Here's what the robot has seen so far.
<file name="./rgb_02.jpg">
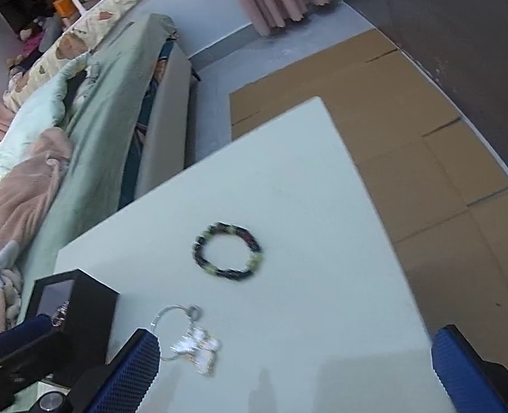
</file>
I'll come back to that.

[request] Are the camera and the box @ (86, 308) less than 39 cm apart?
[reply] yes
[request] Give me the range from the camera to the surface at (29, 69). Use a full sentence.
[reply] The estimated depth of the surface at (29, 69) from the camera is 167.9 cm.
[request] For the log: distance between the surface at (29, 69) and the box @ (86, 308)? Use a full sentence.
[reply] A straight line from the surface at (29, 69) to the box @ (86, 308) would be 207.0 cm long.
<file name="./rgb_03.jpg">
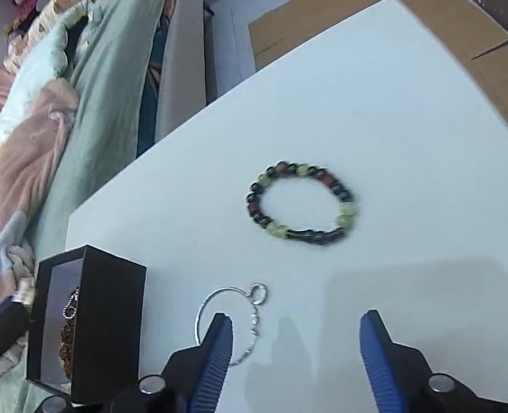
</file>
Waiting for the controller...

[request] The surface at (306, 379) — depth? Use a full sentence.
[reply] The distance from the camera to the surface at (306, 379) comes out to 16.3 cm.
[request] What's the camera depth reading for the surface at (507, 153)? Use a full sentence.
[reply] From the viewpoint of this photo, the surface at (507, 153) is 13.9 cm away.
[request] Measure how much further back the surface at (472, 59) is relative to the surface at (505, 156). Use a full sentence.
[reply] The depth of the surface at (472, 59) exceeds that of the surface at (505, 156) by 49.8 cm.
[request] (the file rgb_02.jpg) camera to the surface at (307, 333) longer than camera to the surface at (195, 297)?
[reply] no
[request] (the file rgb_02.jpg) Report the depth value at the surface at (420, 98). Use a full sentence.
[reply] The camera is separated from the surface at (420, 98) by 89.6 cm.
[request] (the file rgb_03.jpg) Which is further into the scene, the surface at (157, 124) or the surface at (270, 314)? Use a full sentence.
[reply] Looking at the surface at (157, 124) and the surface at (270, 314), the one further back is the surface at (157, 124).
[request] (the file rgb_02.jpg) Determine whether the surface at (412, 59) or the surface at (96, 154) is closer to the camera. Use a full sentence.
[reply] Comparing the surface at (412, 59) and the surface at (96, 154), the smaller distance from the camera belongs to the surface at (96, 154).
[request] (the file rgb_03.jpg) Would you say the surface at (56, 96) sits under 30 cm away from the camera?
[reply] no
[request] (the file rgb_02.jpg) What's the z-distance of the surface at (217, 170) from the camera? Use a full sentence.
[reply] The range from the camera to the surface at (217, 170) is 37.9 cm.
